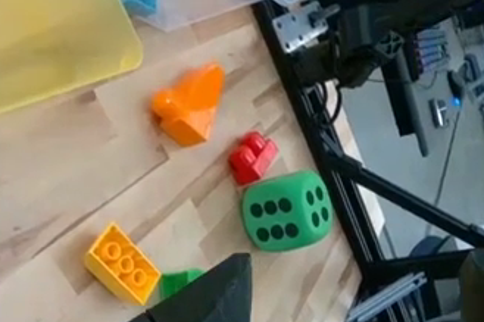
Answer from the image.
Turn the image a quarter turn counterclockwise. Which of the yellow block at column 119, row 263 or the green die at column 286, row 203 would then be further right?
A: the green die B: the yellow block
B

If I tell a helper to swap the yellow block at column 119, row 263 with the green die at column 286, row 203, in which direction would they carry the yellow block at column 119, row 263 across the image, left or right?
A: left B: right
B

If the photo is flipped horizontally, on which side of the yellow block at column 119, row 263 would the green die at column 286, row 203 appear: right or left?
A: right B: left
B

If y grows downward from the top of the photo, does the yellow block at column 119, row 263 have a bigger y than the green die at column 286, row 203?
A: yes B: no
A

